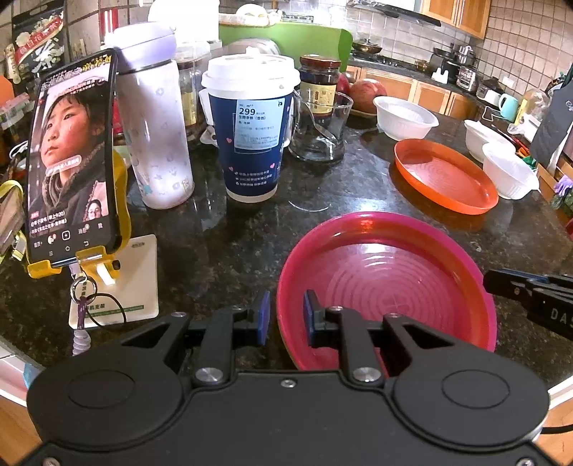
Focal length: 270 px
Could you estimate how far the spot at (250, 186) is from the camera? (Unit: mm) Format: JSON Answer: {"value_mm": 279}
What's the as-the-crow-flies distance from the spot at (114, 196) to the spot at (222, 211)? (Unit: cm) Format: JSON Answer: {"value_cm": 14.5}
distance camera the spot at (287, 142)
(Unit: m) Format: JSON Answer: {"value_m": 0.363}
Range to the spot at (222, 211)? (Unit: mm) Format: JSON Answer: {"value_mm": 284}
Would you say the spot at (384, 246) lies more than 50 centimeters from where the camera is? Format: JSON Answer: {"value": false}
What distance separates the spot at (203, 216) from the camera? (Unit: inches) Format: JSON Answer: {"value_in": 10.9}
